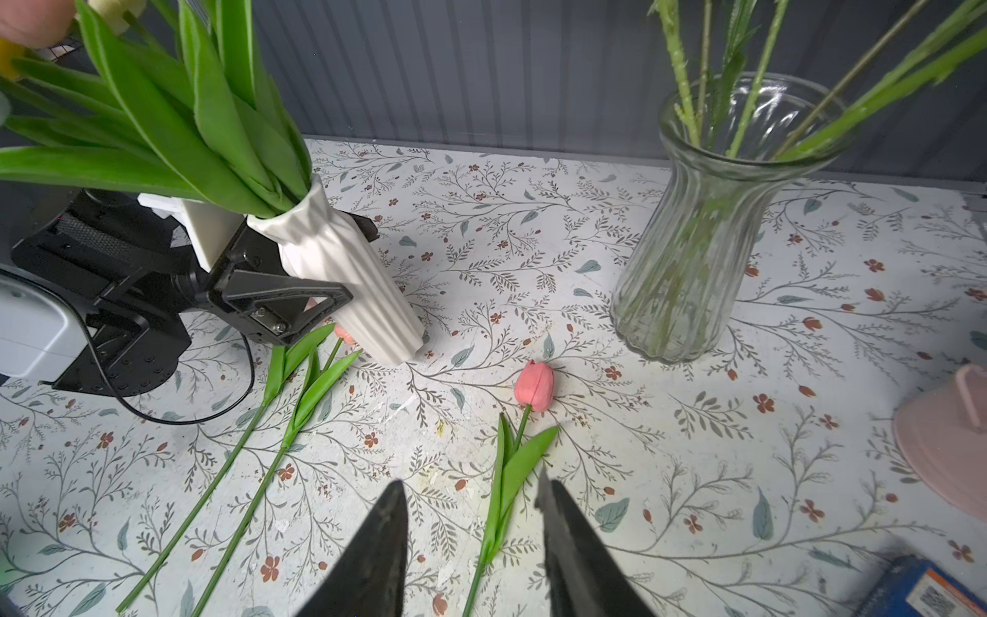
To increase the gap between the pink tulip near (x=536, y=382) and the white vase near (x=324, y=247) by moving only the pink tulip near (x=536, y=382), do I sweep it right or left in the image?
right
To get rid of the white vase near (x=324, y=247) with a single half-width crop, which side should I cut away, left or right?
left
